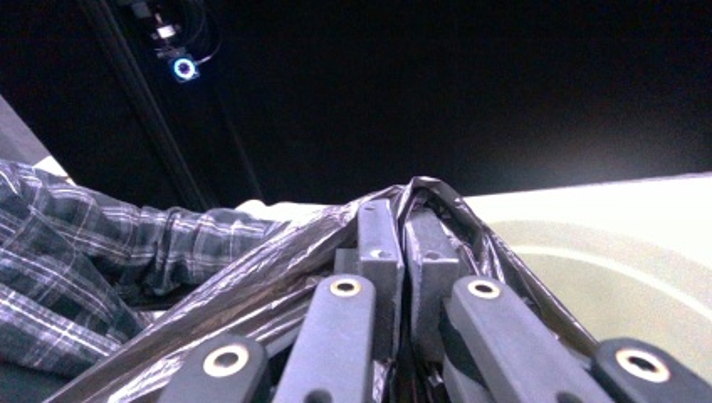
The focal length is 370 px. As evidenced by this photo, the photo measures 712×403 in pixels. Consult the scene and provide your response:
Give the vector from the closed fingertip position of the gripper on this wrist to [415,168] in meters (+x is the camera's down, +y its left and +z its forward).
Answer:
(-0.120, -0.202, 1.170)

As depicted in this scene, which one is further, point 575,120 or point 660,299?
point 575,120

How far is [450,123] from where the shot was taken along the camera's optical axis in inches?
45.58

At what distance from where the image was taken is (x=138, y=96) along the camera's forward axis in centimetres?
107.8

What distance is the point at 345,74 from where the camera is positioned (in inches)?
44.43

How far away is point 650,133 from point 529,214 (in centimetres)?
111.8

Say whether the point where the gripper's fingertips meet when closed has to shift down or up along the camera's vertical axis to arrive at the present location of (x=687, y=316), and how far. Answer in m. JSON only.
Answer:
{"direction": "down", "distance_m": 0.059}

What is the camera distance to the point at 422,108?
1.146 metres

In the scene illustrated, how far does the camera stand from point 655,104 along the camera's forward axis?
1.005m

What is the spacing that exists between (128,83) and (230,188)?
53.5 centimetres

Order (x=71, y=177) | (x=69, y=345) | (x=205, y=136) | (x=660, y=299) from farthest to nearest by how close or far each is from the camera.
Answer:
(x=205, y=136), (x=71, y=177), (x=69, y=345), (x=660, y=299)

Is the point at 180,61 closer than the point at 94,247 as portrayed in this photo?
No

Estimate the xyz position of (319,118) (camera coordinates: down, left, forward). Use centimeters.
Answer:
(-28.0, 12.0, 123.7)

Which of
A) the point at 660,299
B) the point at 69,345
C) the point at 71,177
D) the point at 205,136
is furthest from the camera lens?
the point at 205,136

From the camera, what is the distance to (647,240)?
0.212m

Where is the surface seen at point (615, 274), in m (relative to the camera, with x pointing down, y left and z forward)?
(0.047, -0.166, 0.231)

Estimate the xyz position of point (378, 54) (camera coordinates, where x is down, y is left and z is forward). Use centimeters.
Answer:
(-43.2, -6.8, 107.2)

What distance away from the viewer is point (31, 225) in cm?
36.8

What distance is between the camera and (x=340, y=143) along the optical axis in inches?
50.38

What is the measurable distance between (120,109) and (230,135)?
1.194 feet

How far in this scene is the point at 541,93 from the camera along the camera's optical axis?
104.5 cm

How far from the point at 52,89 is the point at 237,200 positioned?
0.735 m

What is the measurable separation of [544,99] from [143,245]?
42.17 inches

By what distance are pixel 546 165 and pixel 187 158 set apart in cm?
118.7

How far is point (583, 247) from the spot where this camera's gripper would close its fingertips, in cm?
18.9

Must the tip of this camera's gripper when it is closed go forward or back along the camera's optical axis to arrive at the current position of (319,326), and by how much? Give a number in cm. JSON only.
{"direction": "back", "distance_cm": 5.2}
